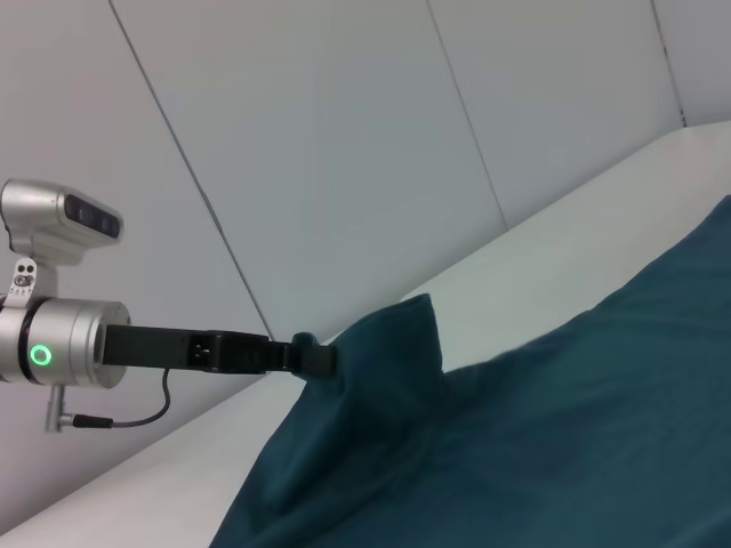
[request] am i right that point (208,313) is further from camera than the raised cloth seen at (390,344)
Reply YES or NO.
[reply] YES.
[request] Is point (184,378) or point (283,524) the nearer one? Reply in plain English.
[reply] Point (283,524), by the look of it.
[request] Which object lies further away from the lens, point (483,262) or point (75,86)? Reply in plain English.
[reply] Point (483,262) is farther.
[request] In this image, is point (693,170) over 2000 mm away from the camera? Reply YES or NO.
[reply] NO.
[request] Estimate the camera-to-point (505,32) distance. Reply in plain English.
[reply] I'd estimate 982 mm.
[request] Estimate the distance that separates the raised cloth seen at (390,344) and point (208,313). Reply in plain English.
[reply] It comes to 371 mm.
